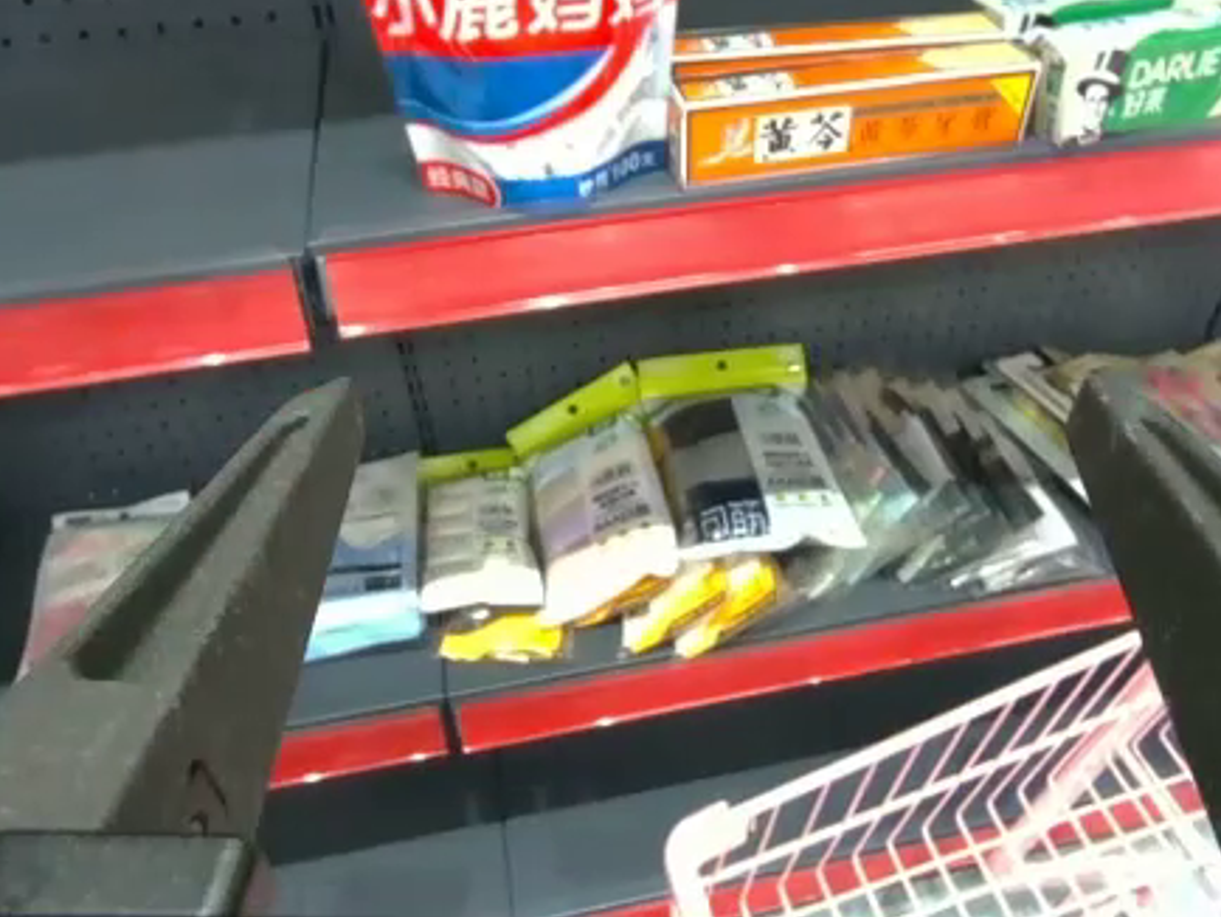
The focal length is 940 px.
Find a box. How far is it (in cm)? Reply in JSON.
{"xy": [825, 116], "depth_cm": 45.1}
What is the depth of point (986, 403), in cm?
91.8
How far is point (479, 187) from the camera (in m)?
0.452
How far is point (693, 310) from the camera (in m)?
0.858
